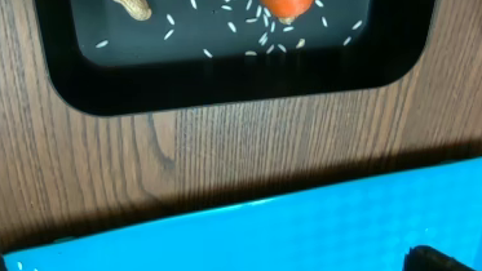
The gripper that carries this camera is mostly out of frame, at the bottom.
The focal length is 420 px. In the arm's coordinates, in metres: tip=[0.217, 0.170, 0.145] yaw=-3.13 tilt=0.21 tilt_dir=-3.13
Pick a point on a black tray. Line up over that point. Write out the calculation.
Black tray: pixel (149, 74)
Spot straight below the gripper: (144, 55)
Gap right in the picture ≈ 0.001 m
Gap up in the picture ≈ -0.010 m
Picture right, in the arm's axes = (cos(yaw), sin(yaw)) = (cos(-3.13), sin(-3.13)) = (-1.000, -0.012)
Picture up, in the arm's axes = (-sin(yaw), cos(yaw)) = (0.012, -1.000)
Move = gap right × picture right + gap up × picture up = 0.001 × (-1.000, -0.012) + (-0.010) × (0.012, -1.000) = (-0.001, 0.010) m
Target = tip + move = (0.217, 0.170) + (-0.001, 0.010) = (0.216, 0.180) m
Distance to move = √((-0.001)² + 0.010²) = 0.010 m
Lined up before moving (within 0.02 m)? 0.010 < 0.02, so yes
